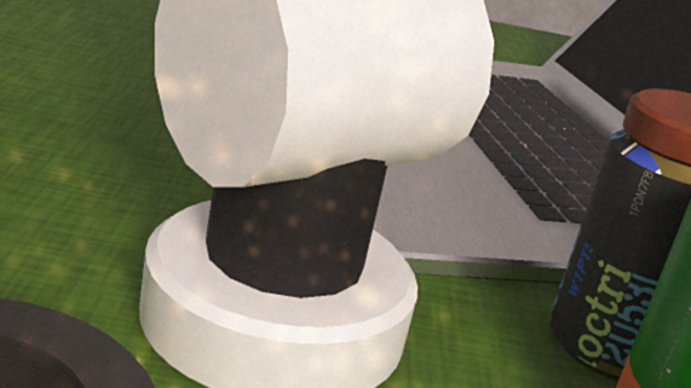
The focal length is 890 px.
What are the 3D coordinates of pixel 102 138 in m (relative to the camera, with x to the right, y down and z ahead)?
(-0.139, -0.032, 0.504)

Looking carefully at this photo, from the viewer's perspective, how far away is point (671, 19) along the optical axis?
69.8cm

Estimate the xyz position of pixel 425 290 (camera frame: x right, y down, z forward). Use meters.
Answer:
(0.037, 0.045, 0.418)

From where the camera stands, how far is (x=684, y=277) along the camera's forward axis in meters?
0.283

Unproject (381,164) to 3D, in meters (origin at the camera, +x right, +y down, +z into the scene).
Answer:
(0.013, -0.010, 0.319)

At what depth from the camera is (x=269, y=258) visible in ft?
1.039

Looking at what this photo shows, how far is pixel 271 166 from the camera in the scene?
278 mm

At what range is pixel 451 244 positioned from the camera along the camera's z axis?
1.442 ft

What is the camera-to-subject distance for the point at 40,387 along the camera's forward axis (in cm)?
25.4

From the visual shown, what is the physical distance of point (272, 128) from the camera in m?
0.269

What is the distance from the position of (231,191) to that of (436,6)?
0.096 meters

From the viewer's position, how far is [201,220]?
1.193ft

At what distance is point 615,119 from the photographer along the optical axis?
677mm
